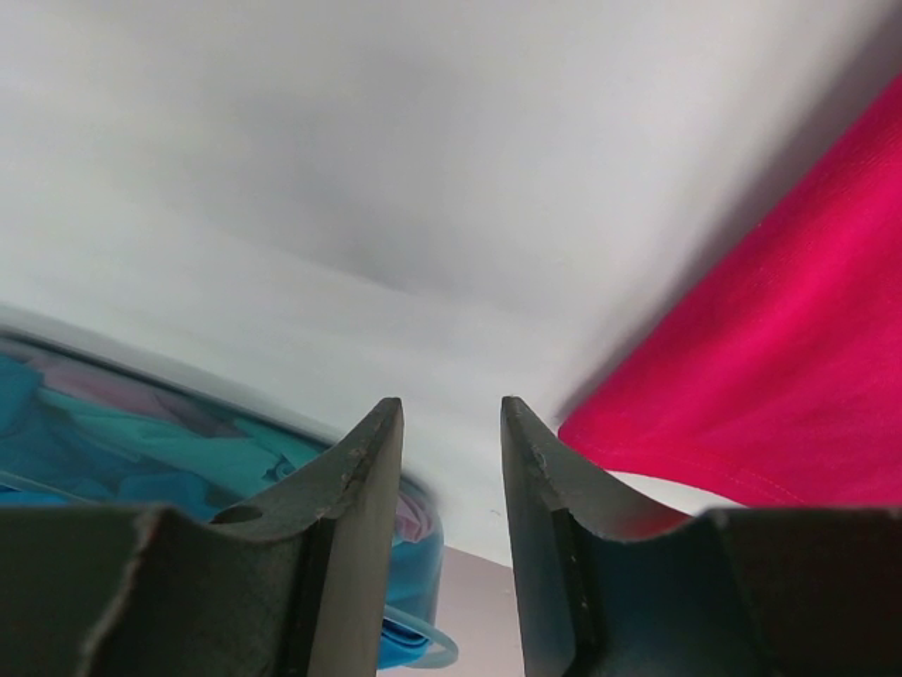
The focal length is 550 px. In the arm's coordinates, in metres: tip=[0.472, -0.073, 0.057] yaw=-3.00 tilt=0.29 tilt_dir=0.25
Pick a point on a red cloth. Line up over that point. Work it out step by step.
Red cloth: pixel (758, 398)
Spot straight below the gripper: (486, 301)
Offset right in the picture ≈ 0.087 m
Offset up in the picture ≈ -0.013 m
Picture right, in the arm's axes = (cos(yaw), sin(yaw)) = (cos(-3.00), sin(-3.00)) = (-0.990, -0.141)
Picture up, in the arm's axes = (-sin(yaw), cos(yaw)) = (0.141, -0.990)
Move = offset right * picture right + offset up * picture up = 0.087 * (-0.990, -0.141) + (-0.013) * (0.141, -0.990) = (-0.088, 0.001) m
New position = tip + move = (0.472, -0.073) + (-0.088, 0.001) = (0.384, -0.072) m
Length of the move = sqrt((-0.088)^2 + 0.001^2) = 0.088 m
Lined up already (within 0.02 m)? 0.088 >= 0.02, so no
